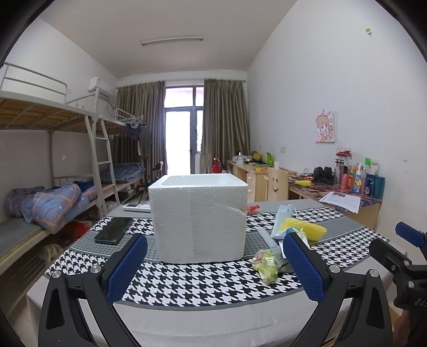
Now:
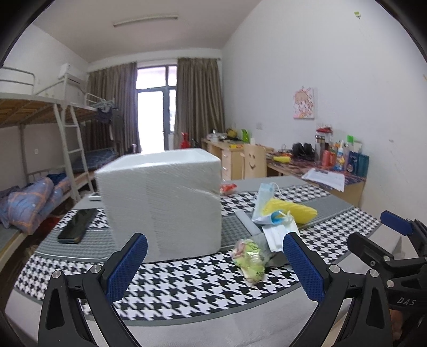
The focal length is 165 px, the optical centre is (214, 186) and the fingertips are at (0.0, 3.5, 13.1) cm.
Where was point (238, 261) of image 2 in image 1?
[256, 266]
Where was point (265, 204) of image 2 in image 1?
[283, 223]
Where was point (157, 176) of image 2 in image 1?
[200, 195]
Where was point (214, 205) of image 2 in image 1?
[242, 220]
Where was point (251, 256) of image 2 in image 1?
[267, 260]
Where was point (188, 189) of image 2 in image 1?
[223, 206]
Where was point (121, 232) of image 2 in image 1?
[164, 238]
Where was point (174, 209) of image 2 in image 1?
[210, 221]
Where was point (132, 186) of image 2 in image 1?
[179, 201]
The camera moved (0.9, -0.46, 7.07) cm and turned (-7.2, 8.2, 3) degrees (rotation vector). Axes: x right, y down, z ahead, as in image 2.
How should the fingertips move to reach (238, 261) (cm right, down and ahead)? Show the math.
Same point in image 1: (256, 266)
Lens distortion: too large to triangulate
Depth ≈ 22.5 cm
Right of the camera ≈ 3.5 cm
Down from the camera ≈ 11.2 cm
From the fingertips = (right, down, depth) - fingertips = (3.5, 11.2, 22.5) - (0.0, 3.5, 13.1) = (3.5, 7.7, 9.4) cm
Would closing now pinch that exact spot? no
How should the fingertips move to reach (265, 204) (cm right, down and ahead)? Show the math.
Same point in image 1: (283, 223)
Lens distortion: small
With the camera's turn undone = (283, 223) rotated by (7.2, -8.2, -3) degrees = (257, 198)
Shift in x = 257 - 265 = -8 px, too small to triangulate
Depth ≈ 34.2 cm
Right of the camera ≈ 11.0 cm
Down from the camera ≈ 4.1 cm
From the fingertips = (right, down, depth) - fingertips = (11.0, 4.1, 34.2) - (0.0, 3.5, 13.1) = (11.0, 0.6, 21.1) cm
Would closing now pinch that exact spot? no
